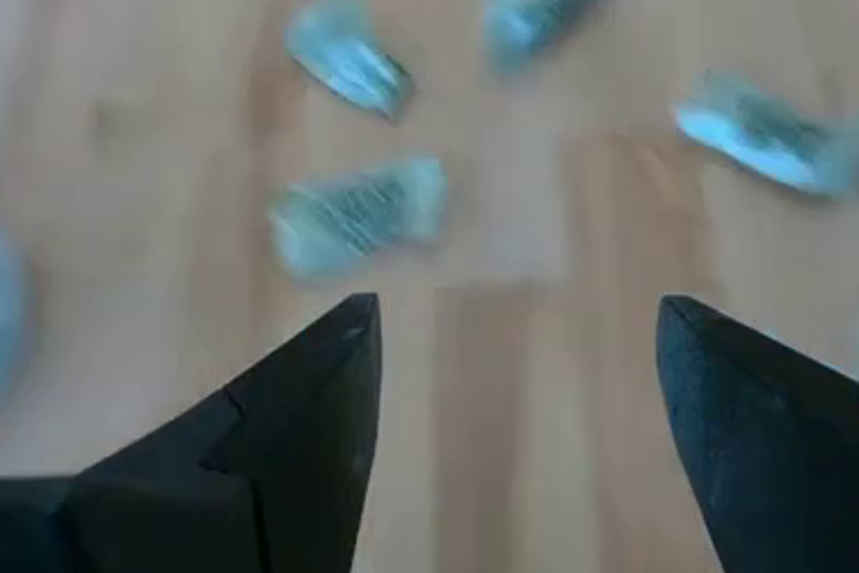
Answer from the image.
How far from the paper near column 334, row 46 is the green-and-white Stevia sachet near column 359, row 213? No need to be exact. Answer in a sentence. The distance of the green-and-white Stevia sachet near column 359, row 213 from the paper near column 334, row 46 is about 3 inches.
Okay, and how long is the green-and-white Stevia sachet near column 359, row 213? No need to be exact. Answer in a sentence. Measured along its longest side, the green-and-white Stevia sachet near column 359, row 213 is about 2 inches.
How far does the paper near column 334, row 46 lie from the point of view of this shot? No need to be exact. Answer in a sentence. The paper near column 334, row 46 is at a depth of 11 inches.
